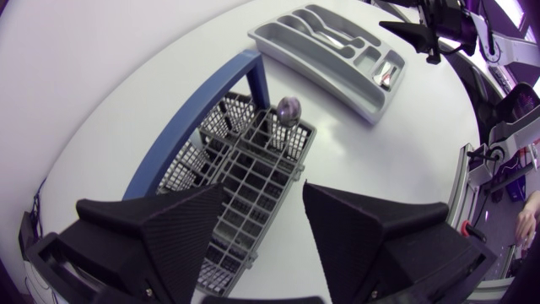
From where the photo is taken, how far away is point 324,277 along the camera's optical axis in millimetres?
229

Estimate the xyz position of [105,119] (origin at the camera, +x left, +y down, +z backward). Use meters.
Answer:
(0.446, -0.052, -0.406)

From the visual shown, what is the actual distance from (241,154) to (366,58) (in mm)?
432

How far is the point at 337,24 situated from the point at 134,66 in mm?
654

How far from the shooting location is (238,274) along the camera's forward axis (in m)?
0.149

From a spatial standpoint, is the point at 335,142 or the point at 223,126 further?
the point at 335,142

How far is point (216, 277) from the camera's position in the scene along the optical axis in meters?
0.150

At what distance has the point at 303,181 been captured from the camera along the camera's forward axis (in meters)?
0.306

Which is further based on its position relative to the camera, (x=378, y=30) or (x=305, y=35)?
(x=378, y=30)

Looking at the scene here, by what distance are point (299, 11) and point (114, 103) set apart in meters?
0.610

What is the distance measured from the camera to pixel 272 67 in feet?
1.409

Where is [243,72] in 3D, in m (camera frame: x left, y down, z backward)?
(0.015, -0.053, -0.148)

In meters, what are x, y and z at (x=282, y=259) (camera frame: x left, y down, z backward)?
(-0.031, 0.187, -0.250)

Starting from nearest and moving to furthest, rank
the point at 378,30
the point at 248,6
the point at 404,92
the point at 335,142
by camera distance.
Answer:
the point at 335,142 < the point at 404,92 < the point at 378,30 < the point at 248,6

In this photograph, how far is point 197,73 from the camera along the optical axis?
44.1 centimetres

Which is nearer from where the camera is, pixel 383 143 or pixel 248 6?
pixel 383 143

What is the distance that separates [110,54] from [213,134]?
1.604 ft

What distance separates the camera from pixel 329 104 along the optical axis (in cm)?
37.3

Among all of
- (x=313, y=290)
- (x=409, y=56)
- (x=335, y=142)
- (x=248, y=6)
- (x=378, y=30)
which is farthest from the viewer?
(x=248, y=6)

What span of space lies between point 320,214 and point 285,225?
222mm

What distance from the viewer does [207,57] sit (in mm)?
468

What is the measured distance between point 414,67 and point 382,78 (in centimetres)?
18.6

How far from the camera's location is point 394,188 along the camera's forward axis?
283mm
